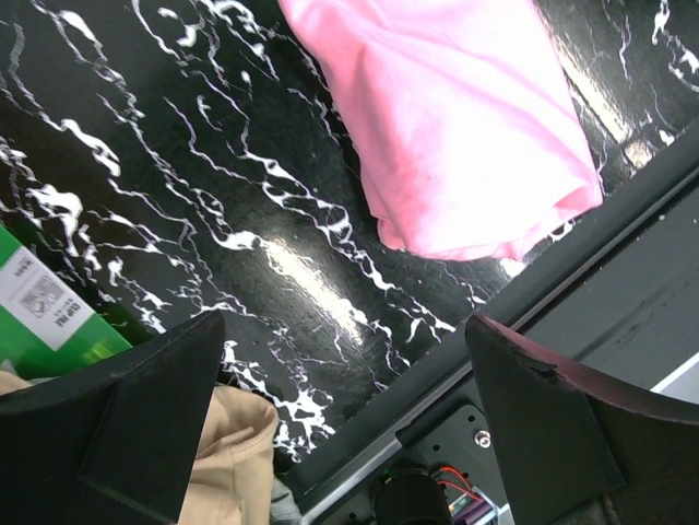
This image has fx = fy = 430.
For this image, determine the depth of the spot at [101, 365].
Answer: 9.2 cm
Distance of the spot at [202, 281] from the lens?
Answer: 34.2 cm
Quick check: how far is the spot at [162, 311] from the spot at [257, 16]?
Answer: 23.6 cm
